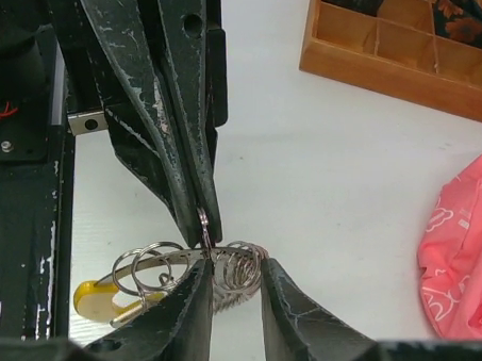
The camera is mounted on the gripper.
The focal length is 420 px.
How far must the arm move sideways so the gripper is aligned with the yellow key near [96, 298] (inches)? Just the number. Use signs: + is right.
-2.3
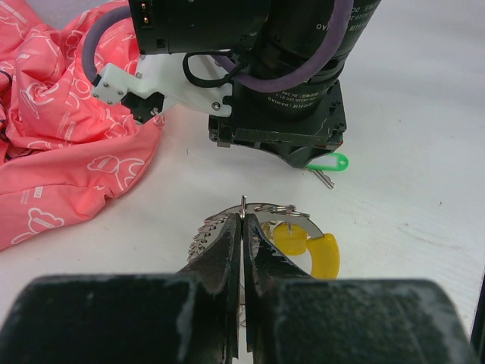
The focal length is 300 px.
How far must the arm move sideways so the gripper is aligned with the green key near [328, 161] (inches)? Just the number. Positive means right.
3.5
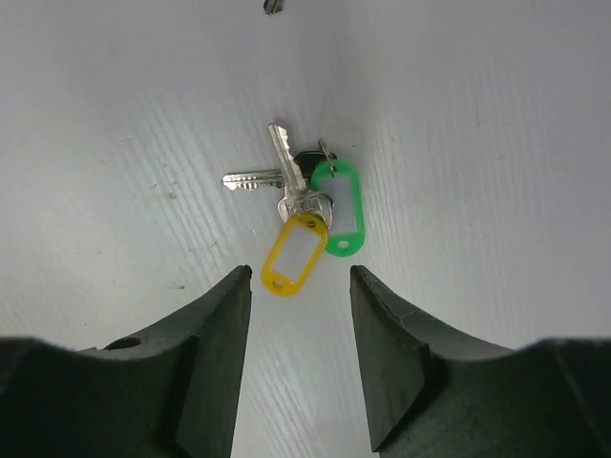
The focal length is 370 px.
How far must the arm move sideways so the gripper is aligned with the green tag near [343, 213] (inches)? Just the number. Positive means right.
0.8
